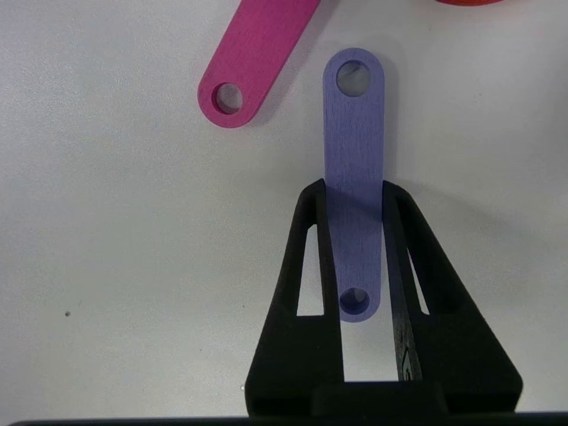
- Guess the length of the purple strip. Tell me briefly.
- 8.4 cm end to end.
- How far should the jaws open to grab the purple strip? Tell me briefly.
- The purple strip: about 1.6 cm.
